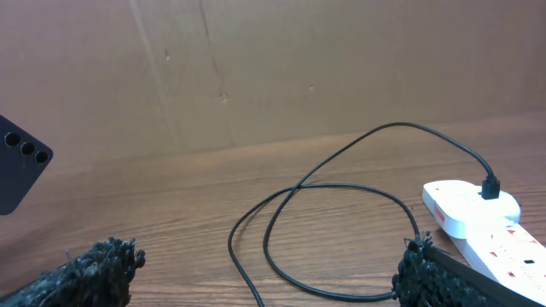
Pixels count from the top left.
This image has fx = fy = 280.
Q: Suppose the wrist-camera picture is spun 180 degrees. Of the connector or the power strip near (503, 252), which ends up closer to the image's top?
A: the power strip
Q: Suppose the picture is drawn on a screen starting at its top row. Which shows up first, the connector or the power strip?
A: the connector
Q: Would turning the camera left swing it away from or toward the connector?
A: away from
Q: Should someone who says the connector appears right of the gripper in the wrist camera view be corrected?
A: no
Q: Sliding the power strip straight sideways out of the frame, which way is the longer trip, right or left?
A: left
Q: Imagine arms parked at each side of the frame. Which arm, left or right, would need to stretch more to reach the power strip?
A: left
